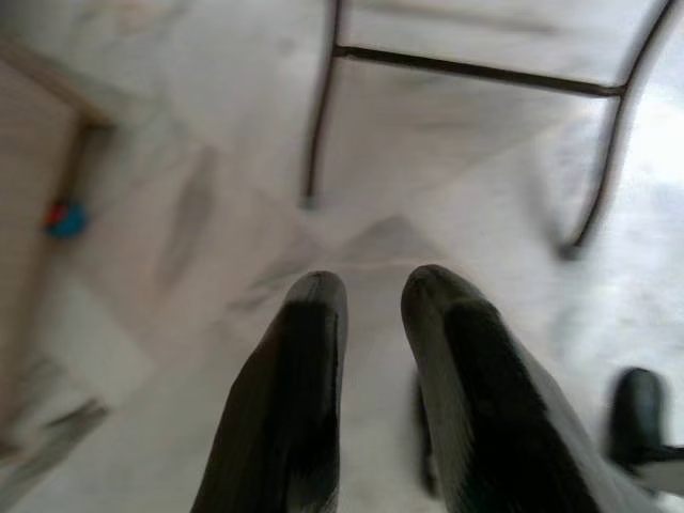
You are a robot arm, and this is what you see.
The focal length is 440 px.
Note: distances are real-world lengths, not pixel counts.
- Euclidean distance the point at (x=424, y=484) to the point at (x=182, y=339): 44 centimetres.
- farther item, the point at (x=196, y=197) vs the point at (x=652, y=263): The point at (x=196, y=197).
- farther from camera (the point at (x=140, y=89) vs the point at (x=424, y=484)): The point at (x=140, y=89).
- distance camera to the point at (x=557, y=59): 75 centimetres.
